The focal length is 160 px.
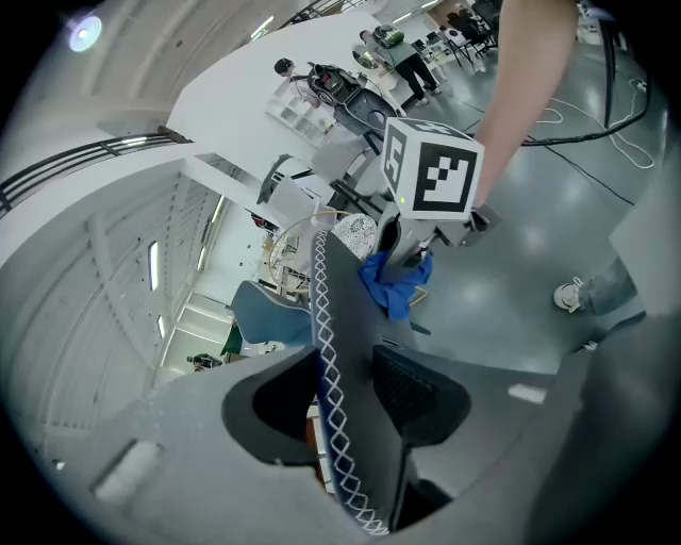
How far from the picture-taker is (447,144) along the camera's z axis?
3.30 inches

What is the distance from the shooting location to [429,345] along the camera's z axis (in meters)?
0.807

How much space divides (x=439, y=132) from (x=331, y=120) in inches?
125.93

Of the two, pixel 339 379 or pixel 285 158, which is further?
pixel 285 158

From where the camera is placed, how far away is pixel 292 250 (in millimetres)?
2052

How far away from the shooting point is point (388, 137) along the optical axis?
127mm

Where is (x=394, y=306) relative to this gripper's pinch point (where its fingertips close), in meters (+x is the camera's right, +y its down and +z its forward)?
(0.065, 0.001, 0.111)

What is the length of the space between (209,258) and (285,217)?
5.735m

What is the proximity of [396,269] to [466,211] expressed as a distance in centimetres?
10.6

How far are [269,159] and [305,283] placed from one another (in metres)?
2.373

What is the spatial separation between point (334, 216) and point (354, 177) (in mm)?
1738

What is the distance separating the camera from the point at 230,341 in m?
4.676

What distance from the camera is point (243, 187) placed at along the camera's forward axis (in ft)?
6.574

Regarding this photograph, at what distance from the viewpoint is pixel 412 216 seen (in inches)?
4.84

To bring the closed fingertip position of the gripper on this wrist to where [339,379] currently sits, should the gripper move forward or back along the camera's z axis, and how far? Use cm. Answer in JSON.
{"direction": "back", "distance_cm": 3.3}

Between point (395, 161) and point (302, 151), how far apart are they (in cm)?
310.5

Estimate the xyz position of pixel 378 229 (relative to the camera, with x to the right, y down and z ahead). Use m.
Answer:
(0.053, -0.058, 0.234)

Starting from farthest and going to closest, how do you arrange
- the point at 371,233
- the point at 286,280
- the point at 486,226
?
the point at 286,280
the point at 371,233
the point at 486,226

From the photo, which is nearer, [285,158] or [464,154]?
[464,154]

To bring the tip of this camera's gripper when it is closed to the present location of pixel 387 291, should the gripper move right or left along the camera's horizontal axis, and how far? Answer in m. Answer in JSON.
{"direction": "right", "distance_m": 0.056}

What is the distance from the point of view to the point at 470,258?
2.660ft

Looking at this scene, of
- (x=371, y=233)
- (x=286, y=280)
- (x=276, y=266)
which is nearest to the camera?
(x=371, y=233)

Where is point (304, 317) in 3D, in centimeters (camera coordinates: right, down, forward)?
(-19.0, 24.9, 77.5)

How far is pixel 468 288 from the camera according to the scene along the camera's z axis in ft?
2.516

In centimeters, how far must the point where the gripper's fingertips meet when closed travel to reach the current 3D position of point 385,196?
15.8

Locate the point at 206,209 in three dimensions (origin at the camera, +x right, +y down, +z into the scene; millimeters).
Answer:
(-4074, -1774, 3814)

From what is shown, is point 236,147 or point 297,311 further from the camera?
point 236,147
